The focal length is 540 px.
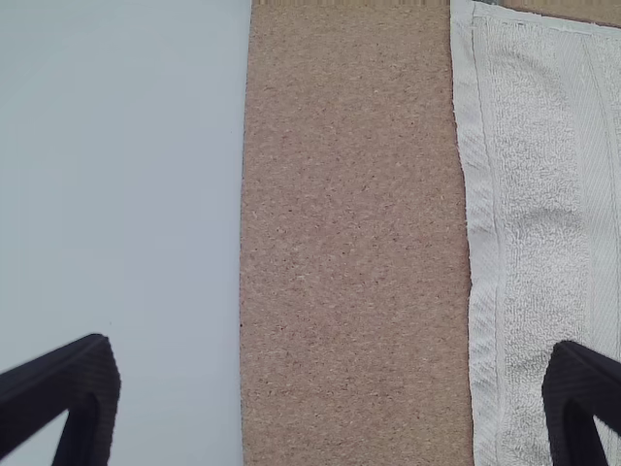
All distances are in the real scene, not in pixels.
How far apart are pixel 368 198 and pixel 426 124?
0.155 ft

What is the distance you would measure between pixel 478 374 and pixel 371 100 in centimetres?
14.3

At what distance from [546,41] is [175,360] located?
26.0 centimetres

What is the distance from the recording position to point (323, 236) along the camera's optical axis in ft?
0.826

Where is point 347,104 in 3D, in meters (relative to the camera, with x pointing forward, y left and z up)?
(0.258, -0.006, 0.068)

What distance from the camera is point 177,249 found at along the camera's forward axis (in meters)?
0.255

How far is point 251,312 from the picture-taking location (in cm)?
25.0

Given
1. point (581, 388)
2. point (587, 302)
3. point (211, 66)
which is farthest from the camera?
point (211, 66)

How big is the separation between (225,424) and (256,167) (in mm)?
127

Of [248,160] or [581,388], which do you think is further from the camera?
[248,160]

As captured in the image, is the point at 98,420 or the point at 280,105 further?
the point at 280,105

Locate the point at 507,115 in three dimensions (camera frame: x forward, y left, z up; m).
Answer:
(0.253, -0.088, 0.065)

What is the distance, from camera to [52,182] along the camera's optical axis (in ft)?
0.857

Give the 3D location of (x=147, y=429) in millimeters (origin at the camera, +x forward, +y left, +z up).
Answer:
(246, 96, -96)

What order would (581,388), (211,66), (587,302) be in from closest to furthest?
1. (581,388)
2. (587,302)
3. (211,66)

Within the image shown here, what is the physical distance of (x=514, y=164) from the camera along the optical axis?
0.251 m

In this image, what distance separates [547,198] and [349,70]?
0.119 meters

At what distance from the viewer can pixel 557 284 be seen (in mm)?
244

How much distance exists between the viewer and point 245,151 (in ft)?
0.846

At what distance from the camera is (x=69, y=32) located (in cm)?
27.1

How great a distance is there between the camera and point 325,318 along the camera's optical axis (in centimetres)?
24.8

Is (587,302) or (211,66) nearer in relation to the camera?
(587,302)

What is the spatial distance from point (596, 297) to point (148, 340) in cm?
22.8
